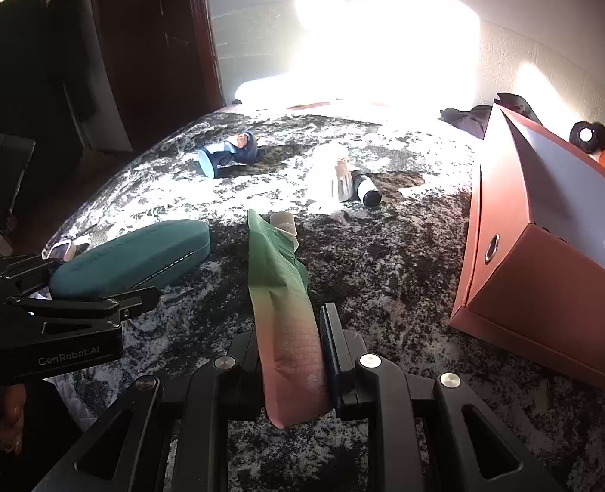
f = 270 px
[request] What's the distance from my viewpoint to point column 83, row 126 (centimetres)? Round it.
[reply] The depth is 145 cm.
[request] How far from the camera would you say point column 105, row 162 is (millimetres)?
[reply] Close to 1457 mm.
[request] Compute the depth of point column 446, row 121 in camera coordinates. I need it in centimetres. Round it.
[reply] I'd say 53 cm.
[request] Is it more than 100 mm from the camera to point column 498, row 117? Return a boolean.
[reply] true
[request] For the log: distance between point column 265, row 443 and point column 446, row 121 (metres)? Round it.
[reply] ~0.70 m
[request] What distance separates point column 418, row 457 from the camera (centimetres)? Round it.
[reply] I'd estimate 4 cm.
